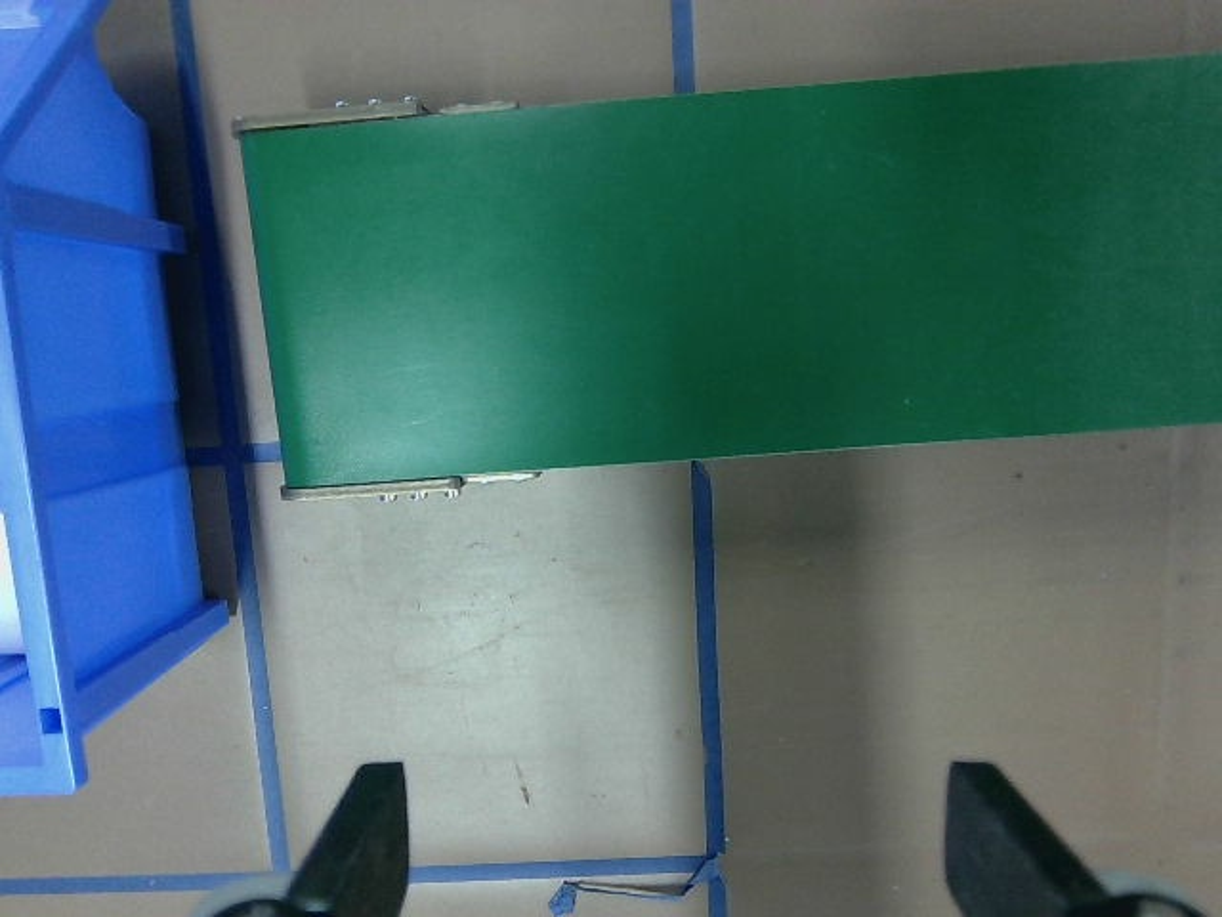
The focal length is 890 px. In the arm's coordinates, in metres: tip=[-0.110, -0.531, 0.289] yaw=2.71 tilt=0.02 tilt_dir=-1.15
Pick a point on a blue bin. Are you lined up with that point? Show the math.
Blue bin: at (111, 610)
Where the gripper would land: (654, 516)
Error right in the image ≈ -0.235 m
Error up in the image ≈ -0.023 m
Image right, in the arm's axes = (cos(yaw), sin(yaw)) = (cos(2.71), sin(2.71)) = (-0.908, 0.418)
Image up, in the arm's axes = (-sin(yaw), cos(yaw)) = (-0.418, -0.908)
Move = error right · image right + error up · image up = -0.235 · (-0.908, 0.418) + (-0.023) · (-0.418, -0.908) = (0.223, -0.077) m
Goal = tip + move = (-0.110, -0.531) + (0.223, -0.077) = (0.113, -0.608) m
Distance to move = √(0.223² + (-0.077)²) = 0.236 m
Lined up (within 0.02 m)? 0.236 ≥ 0.02, so no
